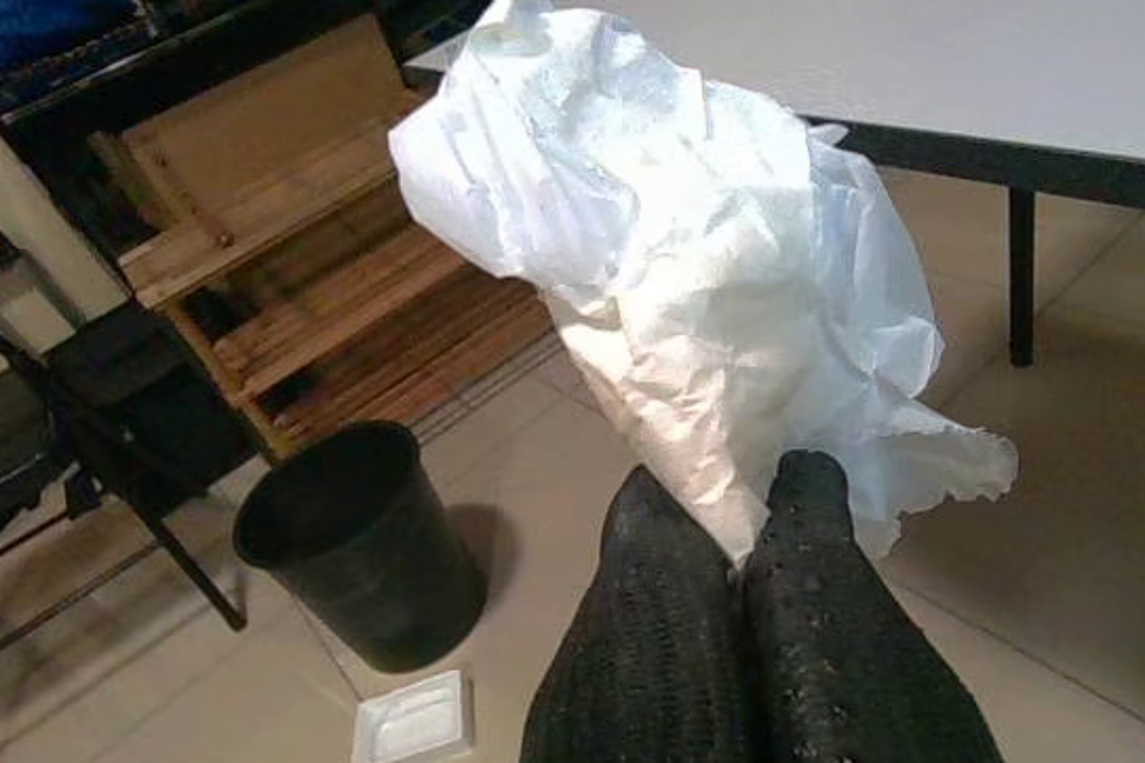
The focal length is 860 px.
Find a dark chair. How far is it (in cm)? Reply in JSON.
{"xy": [93, 460], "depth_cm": 114.6}
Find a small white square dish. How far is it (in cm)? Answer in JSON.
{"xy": [410, 724], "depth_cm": 101.7}
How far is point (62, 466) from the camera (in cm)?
107.4
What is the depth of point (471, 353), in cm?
147.3
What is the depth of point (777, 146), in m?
0.09
